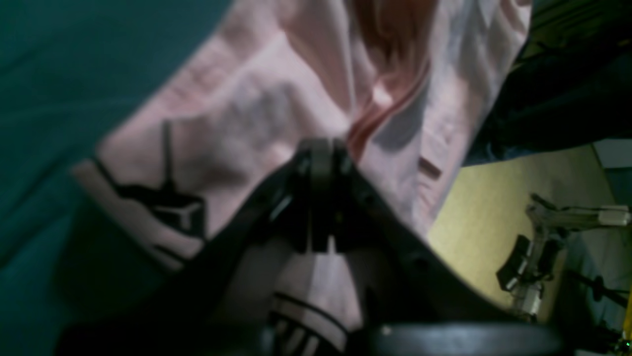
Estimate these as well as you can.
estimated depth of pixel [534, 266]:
167.0 centimetres
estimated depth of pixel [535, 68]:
76.6 centimetres
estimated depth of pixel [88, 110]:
11.6 centimetres
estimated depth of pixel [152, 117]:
11.3 centimetres
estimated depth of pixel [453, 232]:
137.7 centimetres
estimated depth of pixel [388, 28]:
18.7 centimetres
